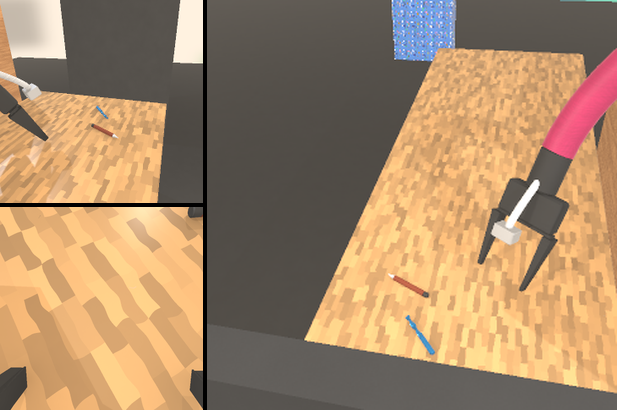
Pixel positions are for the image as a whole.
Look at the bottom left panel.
How far is pixel (112,260) from where the picture was taken in mm?

126 mm

Does pixel (98,220) sit beyond the 99 mm mark from the camera? (Y/N)

Y

i need the depth for pixel (51,318)
(in mm)

112 mm

For this image, determine the depth of pixel (171,343). (in mm)

105 mm

What is the distance between pixel (191,256) and pixel (171,343), measured point to point in mm?

71 mm

How far away from the viewer does pixel (191,256) sit in mm?

127 mm

Depth of pixel (165,257) from the viewer in mm?

127 mm

